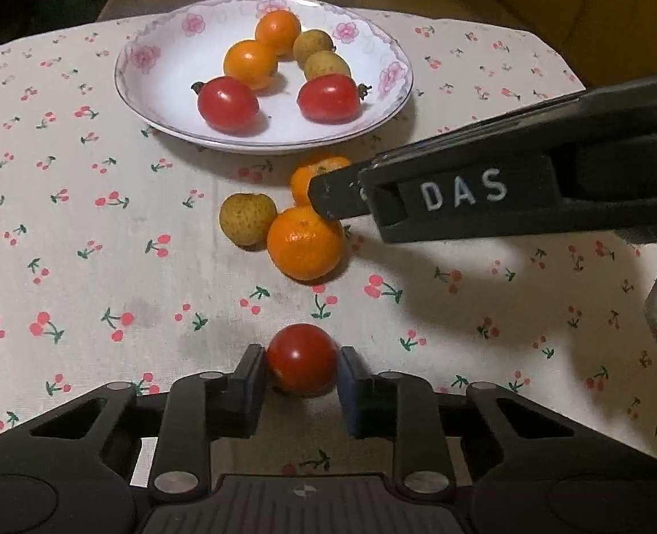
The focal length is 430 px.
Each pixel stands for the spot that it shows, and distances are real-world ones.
- line length the spot at (456, 311) to the spot at (173, 315): 133 millimeters
- the spot at (314, 363) vs the spot at (103, 392) farther: the spot at (314, 363)
- the spot at (575, 330) depth (from camera): 205 millimeters
- distance the spot at (57, 119) to the spot at (575, 330): 343 millimeters
- viewer distance to the spot at (57, 119): 228 millimeters
- further back: the spot at (561, 292) or the spot at (173, 315): the spot at (561, 292)
- the spot at (456, 311) z-depth: 201 millimeters
- 3D distance between the spot at (561, 292) and the spot at (103, 392): 227 millimeters
